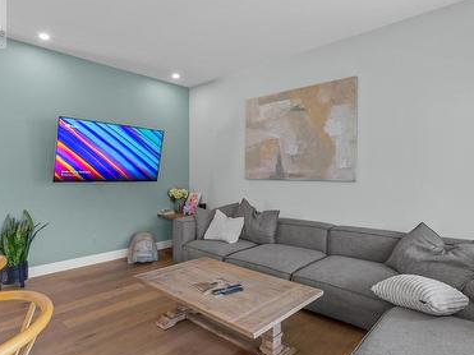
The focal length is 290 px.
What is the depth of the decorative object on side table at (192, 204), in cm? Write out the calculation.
Edge pixels: (196, 191), (187, 215)
Real size ≈ 38.4 cm
Size in pixels = √((196 − 187)² + (215 − 191)²) = 26 px
Depth = focal length × real size ÷ size in pixels = 290 × 38.4 ÷ 26 = 428.3 cm
